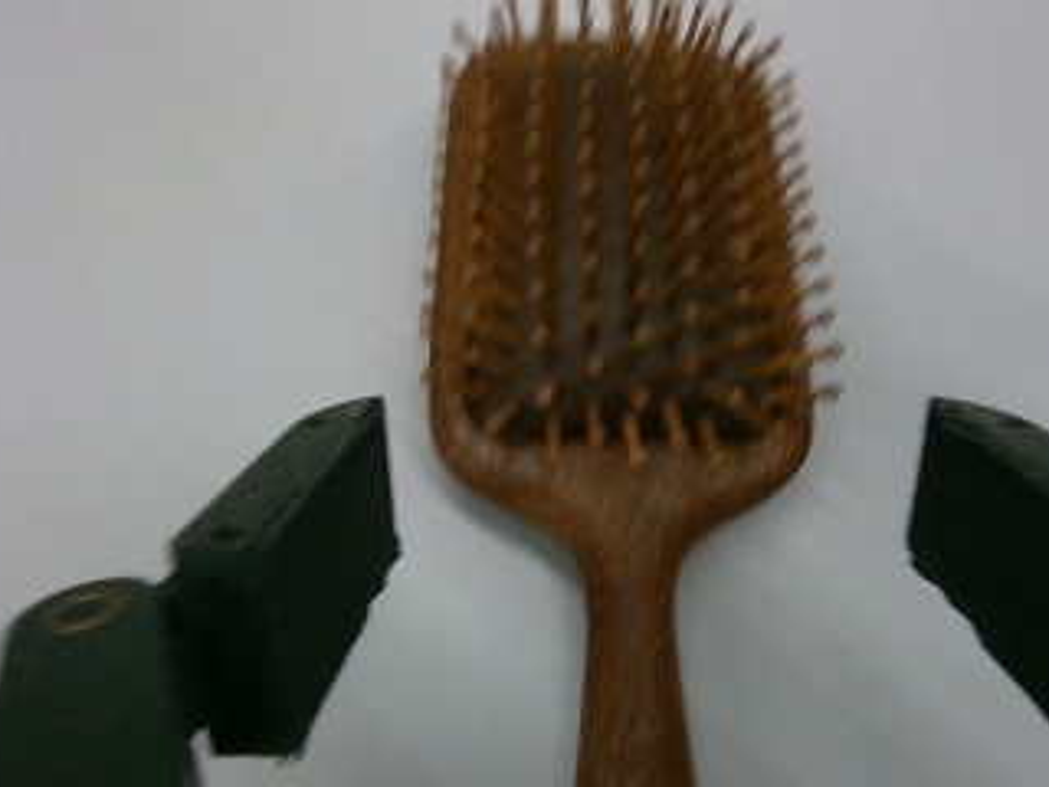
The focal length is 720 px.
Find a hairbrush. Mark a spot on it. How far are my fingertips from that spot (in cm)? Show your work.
Where the fingertips would meet: at (645, 434), depth ≈ 11.2 cm
Hairbrush: at (617, 309), depth ≈ 15.3 cm
Forward = object depth - fingertip depth = 15.3 - 11.2 = 4.1 cm
Right of the fingertips ≈ -0.3 cm
Down from the fingertips ≈ -2.4 cm
Total distance = √(forward² + right² + down²) = √(4.1² + (-0.3)² + (-2.4)²) = 4.8 cm
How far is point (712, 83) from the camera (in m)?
0.180
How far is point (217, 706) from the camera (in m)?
0.065
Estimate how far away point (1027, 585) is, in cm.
7.6
